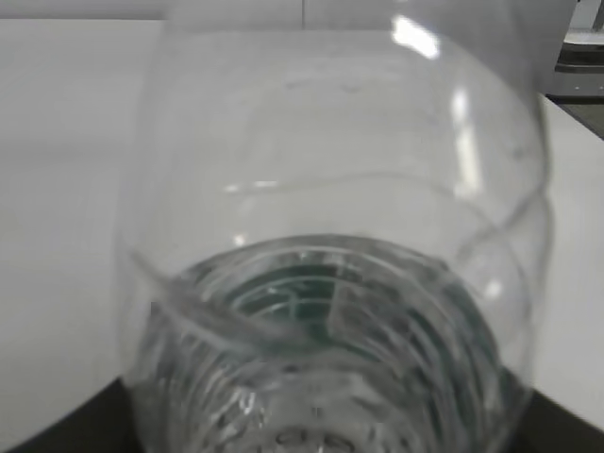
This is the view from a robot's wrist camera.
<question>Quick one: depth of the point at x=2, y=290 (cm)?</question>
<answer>20.0</answer>
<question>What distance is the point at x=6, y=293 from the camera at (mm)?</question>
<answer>198</answer>
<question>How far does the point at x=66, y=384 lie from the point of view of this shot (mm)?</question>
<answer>164</answer>
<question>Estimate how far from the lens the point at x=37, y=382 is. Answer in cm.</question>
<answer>16.4</answer>
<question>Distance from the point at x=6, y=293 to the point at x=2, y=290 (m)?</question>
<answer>0.004</answer>
